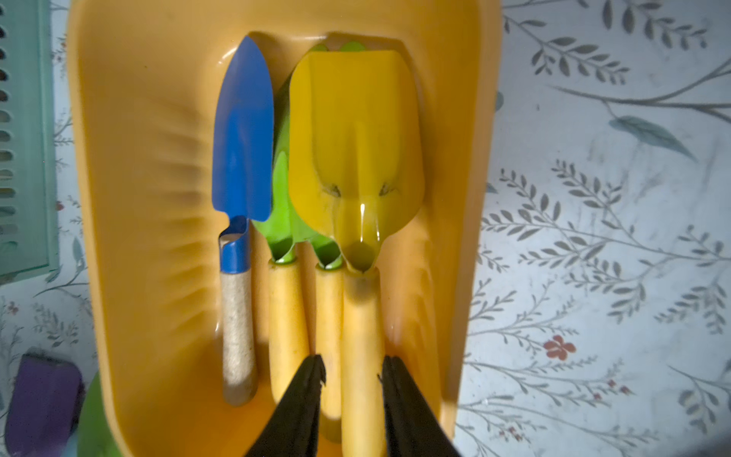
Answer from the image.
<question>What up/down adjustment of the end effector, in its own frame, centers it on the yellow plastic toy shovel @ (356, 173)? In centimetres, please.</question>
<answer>up: 5.8</answer>
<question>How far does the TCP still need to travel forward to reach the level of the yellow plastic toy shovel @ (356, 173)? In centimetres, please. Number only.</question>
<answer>4.1</answer>
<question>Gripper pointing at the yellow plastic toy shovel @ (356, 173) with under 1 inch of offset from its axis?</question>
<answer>no</answer>
